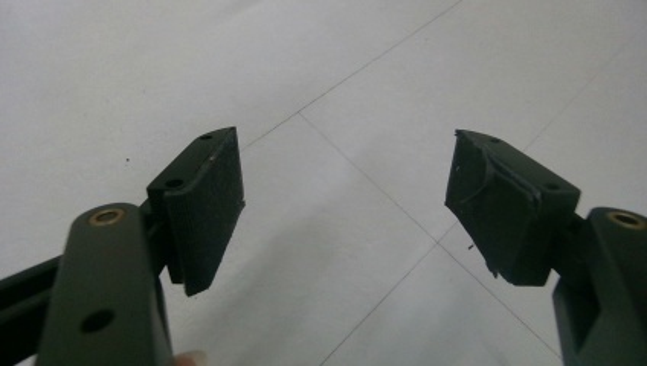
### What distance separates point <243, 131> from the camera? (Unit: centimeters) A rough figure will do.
Around 17 cm.

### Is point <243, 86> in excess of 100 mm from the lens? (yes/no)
Yes.

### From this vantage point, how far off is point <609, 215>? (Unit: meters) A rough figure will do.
Around 0.07 m.

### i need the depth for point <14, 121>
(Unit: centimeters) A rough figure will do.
Around 16 cm.

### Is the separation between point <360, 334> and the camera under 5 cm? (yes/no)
No.

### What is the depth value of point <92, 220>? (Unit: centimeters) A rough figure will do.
Around 7 cm.

